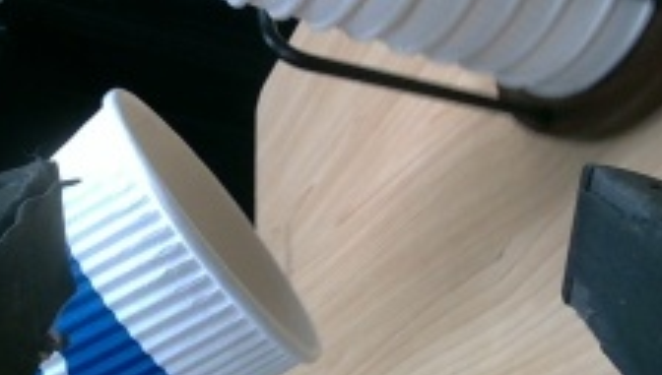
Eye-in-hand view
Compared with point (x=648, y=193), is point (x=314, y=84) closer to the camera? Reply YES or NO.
NO.
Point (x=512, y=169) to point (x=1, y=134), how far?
120.2 cm.
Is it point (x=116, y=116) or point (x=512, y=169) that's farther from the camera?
Point (x=512, y=169).
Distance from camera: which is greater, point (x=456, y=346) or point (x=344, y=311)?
Point (x=344, y=311).
